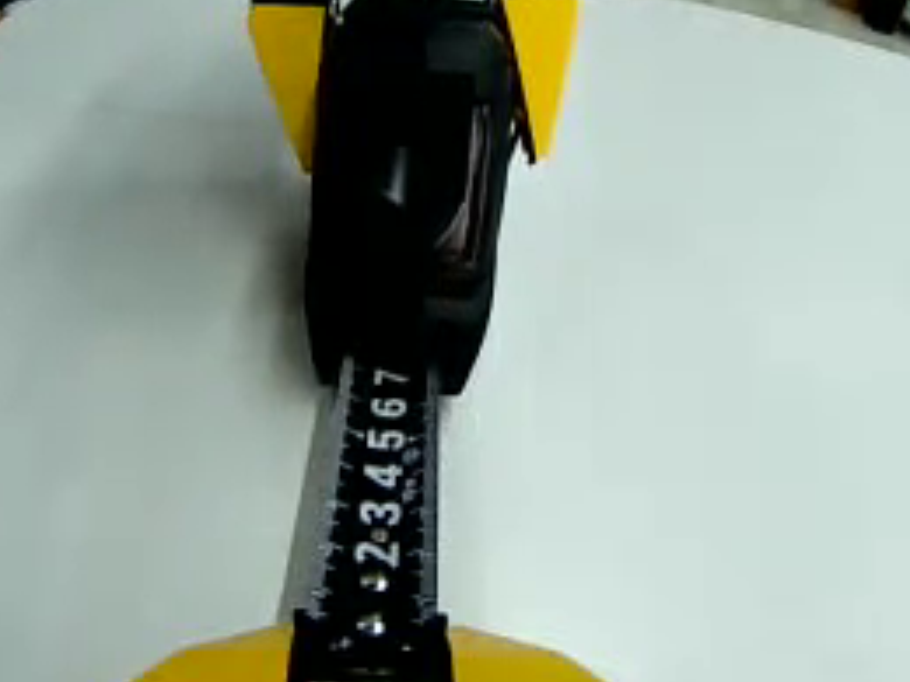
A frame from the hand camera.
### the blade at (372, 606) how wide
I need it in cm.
About 2.2 cm across.

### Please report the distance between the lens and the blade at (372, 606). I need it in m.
The camera is 0.122 m from the blade at (372, 606).

